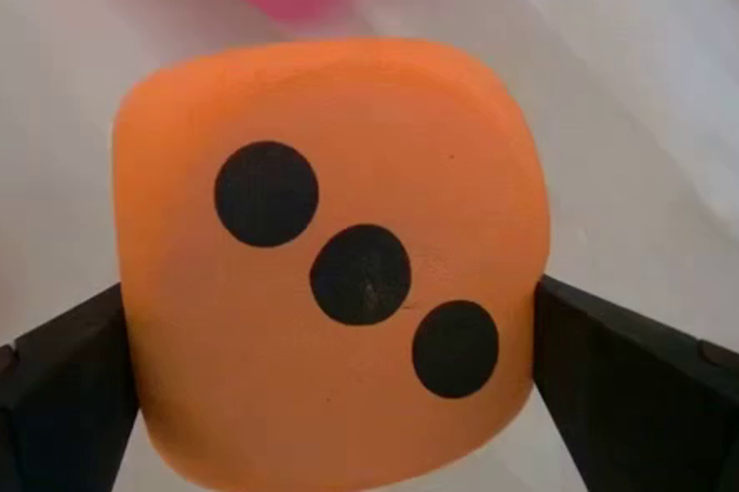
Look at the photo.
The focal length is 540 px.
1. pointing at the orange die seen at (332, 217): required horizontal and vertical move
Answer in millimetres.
4 millimetres left; 24 millimetres up
